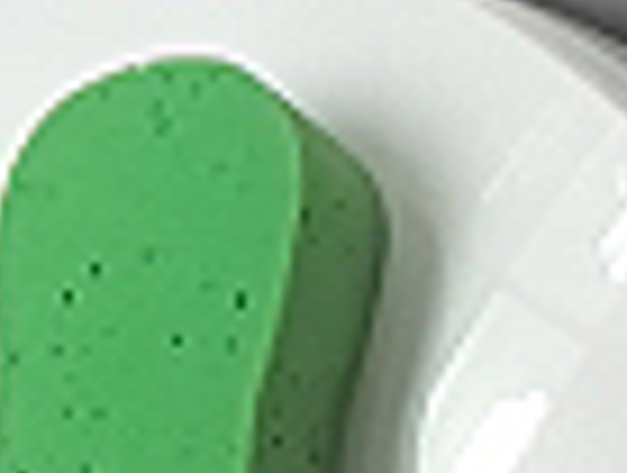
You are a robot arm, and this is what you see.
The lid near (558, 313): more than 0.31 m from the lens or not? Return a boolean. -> false
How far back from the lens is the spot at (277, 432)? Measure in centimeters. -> 21.7 cm
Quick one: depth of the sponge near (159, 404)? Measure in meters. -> 0.217 m
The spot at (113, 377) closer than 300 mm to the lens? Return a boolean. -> true
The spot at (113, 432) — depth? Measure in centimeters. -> 22.0 cm
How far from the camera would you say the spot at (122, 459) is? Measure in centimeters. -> 21.7 cm
